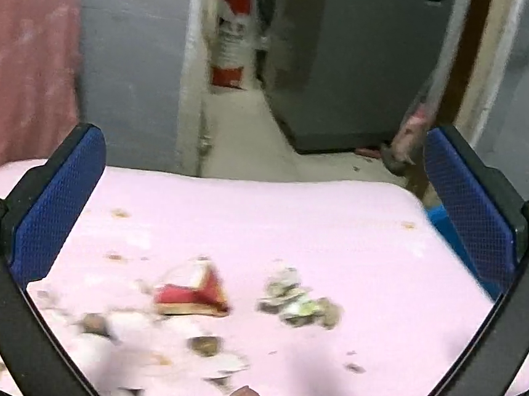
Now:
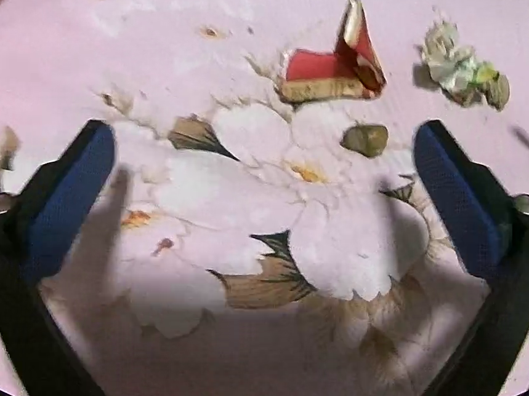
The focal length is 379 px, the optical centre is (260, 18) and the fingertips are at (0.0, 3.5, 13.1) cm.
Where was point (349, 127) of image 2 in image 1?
[195, 337]
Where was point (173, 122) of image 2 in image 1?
[82, 315]
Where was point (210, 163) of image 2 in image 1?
[101, 345]
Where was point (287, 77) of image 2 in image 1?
[159, 300]
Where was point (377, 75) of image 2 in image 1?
[224, 305]
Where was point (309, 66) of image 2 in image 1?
[174, 296]
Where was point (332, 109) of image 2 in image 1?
[191, 321]
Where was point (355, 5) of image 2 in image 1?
[203, 264]
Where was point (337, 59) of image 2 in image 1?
[193, 294]
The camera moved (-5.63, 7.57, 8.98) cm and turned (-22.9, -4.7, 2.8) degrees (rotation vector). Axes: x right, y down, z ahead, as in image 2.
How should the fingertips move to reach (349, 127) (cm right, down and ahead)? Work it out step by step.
Match in image 1: (195, 337)
Lens distortion: too large to triangulate
Depth by eye ≈ 16.6 cm
Right of the camera ≈ 4.1 cm
Down from the camera ≈ 5.0 cm
From the fingertips = (right, down, depth) − fingertips = (4.1, 5.0, 16.6) − (0.0, 3.5, 13.1) = (4.1, 1.5, 3.5) cm
Between the fingers? no
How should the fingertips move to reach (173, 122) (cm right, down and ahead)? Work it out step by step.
Match in image 1: (82, 315)
Lens distortion: too large to triangulate
Depth by eye ≈ 16.0 cm
Right of the camera ≈ -3.8 cm
Down from the camera ≈ 4.6 cm
From the fingertips = (right, down, depth) − fingertips = (-3.8, 4.6, 16.0) − (0.0, 3.5, 13.1) = (-3.8, 1.1, 2.9) cm
Between the fingers? no
